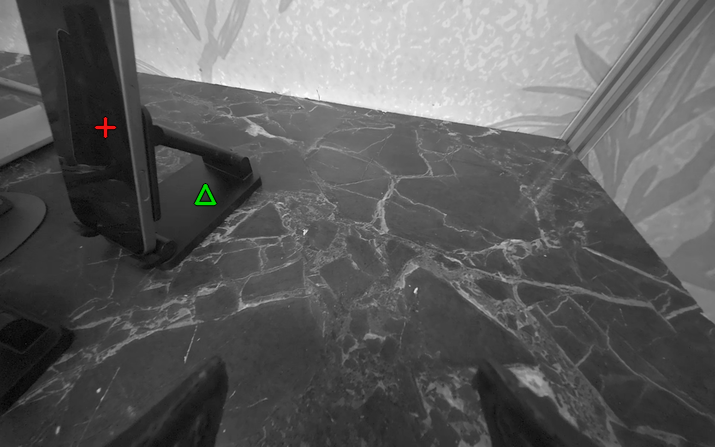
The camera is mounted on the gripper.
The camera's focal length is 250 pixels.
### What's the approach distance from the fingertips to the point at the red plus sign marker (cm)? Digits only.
8

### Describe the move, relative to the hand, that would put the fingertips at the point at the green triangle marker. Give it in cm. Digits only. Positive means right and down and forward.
(-12, -1, 15)

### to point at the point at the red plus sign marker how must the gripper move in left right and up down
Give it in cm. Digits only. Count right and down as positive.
(-13, -7)

